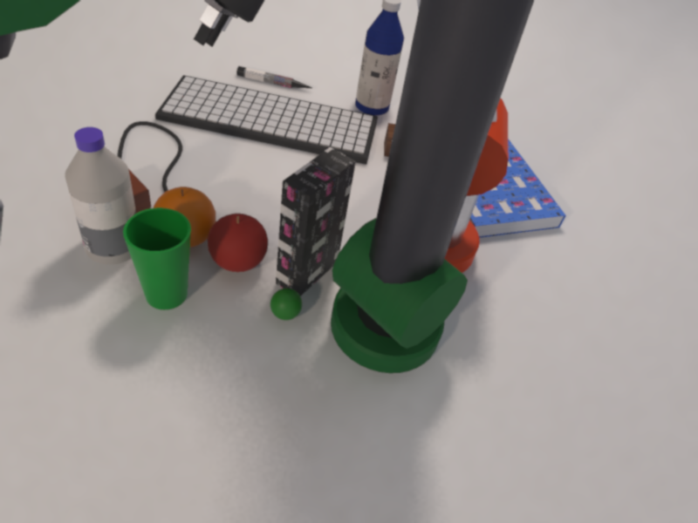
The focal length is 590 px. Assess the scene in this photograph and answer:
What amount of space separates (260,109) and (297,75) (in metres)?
0.16

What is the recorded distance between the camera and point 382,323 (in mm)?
656

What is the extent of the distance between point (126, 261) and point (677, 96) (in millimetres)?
1188

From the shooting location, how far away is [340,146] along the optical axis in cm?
97.1

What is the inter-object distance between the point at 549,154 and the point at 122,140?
0.73 meters

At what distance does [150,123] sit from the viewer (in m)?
0.96

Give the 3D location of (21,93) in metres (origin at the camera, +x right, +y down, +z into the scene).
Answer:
(-0.543, -0.278, 0.979)

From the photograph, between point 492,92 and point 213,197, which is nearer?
point 492,92

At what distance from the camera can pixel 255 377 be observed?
0.68 metres

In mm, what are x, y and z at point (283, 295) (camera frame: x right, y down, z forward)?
(-79, 42, 715)

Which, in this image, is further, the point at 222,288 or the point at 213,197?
the point at 213,197

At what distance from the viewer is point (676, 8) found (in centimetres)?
164.2

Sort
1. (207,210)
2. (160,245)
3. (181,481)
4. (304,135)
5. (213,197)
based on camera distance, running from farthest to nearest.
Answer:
(304,135)
(213,197)
(207,210)
(160,245)
(181,481)

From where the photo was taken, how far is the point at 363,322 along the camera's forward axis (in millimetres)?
707

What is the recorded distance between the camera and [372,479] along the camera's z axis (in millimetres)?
616

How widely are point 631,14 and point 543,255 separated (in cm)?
104.8

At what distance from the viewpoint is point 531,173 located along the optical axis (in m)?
0.98
